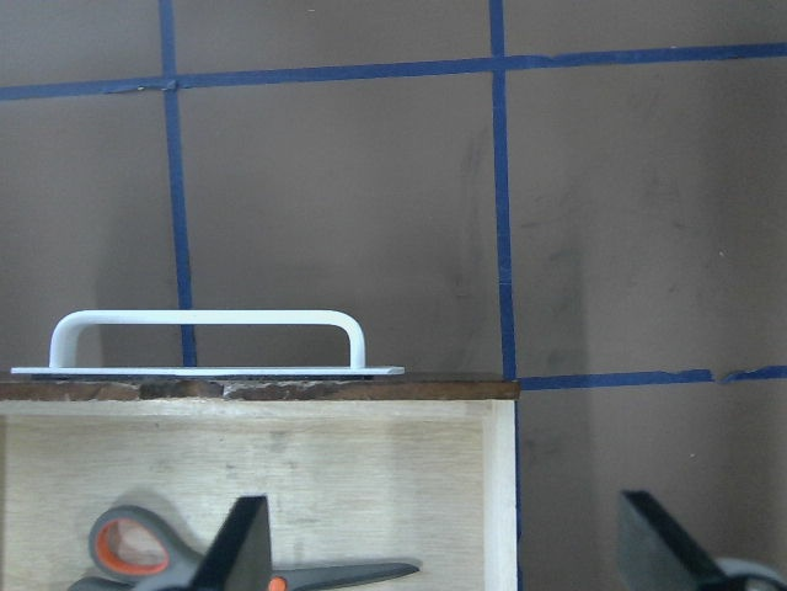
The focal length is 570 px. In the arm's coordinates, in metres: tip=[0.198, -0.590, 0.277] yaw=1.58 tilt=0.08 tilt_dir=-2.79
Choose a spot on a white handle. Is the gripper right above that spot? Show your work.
White handle: pixel (69, 326)
Going straight down, the gripper lands at: (427, 403)
Gap right in the image ≈ -0.189 m
Gap up in the image ≈ 0.044 m
Image right, in the arm's axes = (cos(yaw), sin(yaw)) = (cos(1.58), sin(1.58)) = (-0.009, 1.000)
Image up, in the arm's axes = (-sin(yaw), cos(yaw)) = (-1.000, -0.009)
Move = gap right × image right + gap up × image up = -0.189 × (-0.009, 1.000) + 0.044 × (-1.000, -0.009) = (-0.042, -0.189) m
New position = tip + move = (0.198, -0.590) + (-0.042, -0.189) = (0.156, -0.779) m
Length of the move = √((-0.042)² + (-0.189)²) = 0.194 m
Lined up (within 0.02 m)? 0.194 ≥ 0.02, so no
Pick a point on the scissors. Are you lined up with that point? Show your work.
Scissors: pixel (170, 566)
Going straight down, the gripper lands at: (427, 403)
Gap right in the image ≈ -0.146 m
Gap up in the image ≈ -0.095 m
Image right, in the arm's axes = (cos(yaw), sin(yaw)) = (cos(1.58), sin(1.58)) = (-0.009, 1.000)
Image up, in the arm's axes = (-sin(yaw), cos(yaw)) = (-1.000, -0.009)
Move = gap right × image right + gap up × image up = -0.146 × (-0.009, 1.000) + (-0.095) × (-1.000, -0.009) = (0.096, -0.145) m
New position = tip + move = (0.198, -0.590) + (0.096, -0.145) = (0.294, -0.735) m
Length of the move = √(0.096² + (-0.145)²) = 0.174 m
Lined up (within 0.02 m)? 0.174 ≥ 0.02, so no
